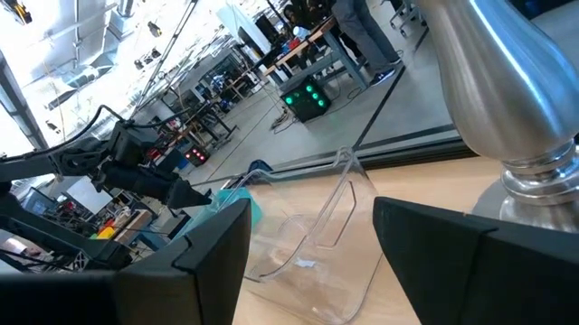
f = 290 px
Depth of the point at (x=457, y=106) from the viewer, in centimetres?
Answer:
16.6
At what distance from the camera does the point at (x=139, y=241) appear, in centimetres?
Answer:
193.8
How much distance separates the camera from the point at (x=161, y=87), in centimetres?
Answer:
501.7
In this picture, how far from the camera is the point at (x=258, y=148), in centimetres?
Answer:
459.1
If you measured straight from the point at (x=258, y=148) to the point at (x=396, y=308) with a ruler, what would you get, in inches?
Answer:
172.1
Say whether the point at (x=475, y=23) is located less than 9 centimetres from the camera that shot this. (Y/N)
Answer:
N
